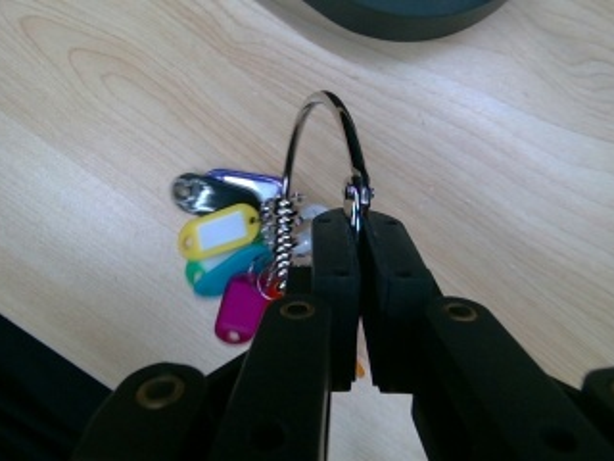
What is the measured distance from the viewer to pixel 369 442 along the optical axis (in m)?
0.230

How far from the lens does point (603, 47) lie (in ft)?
0.696

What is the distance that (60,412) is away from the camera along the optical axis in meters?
0.285

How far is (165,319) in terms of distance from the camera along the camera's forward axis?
0.228 metres

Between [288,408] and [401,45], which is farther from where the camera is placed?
[401,45]

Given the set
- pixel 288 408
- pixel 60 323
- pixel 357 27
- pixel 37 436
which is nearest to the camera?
pixel 288 408

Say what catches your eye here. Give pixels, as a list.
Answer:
- metal key ring [321,145]

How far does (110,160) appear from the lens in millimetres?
224

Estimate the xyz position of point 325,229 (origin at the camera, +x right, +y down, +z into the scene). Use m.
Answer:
(0.005, 0.000, 0.105)

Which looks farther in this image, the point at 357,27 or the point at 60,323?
the point at 60,323

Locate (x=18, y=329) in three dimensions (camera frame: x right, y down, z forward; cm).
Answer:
(-18.3, 6.3, 26.8)

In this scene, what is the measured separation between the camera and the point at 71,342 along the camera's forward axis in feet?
0.758

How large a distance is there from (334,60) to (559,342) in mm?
194

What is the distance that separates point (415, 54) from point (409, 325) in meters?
0.179

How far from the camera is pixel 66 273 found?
0.229 m

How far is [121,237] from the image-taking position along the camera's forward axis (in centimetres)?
22.6

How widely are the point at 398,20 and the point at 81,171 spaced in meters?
0.178

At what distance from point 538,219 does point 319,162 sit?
12.1 cm
